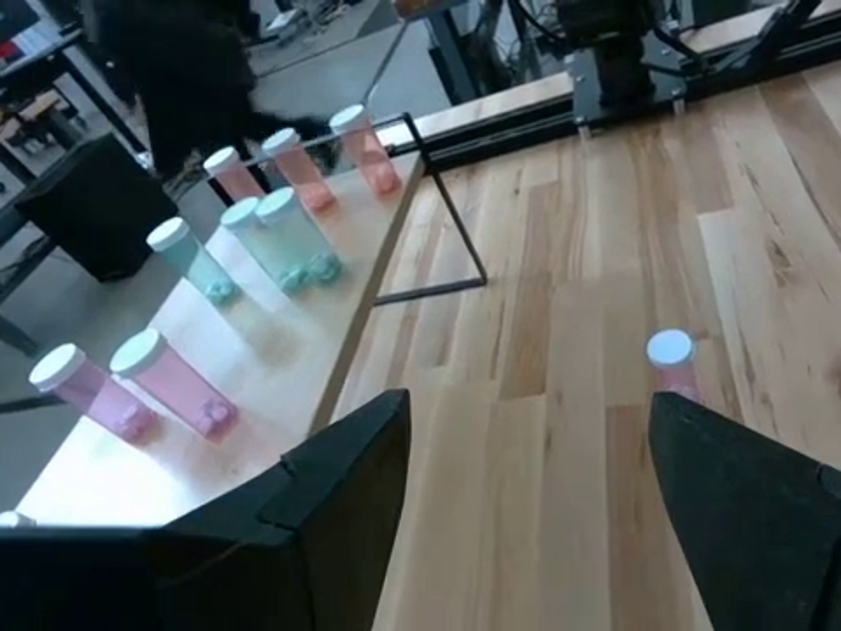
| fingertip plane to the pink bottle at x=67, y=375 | 17.4 cm |
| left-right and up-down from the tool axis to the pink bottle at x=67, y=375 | left 23.6 cm, then down 7.5 cm |
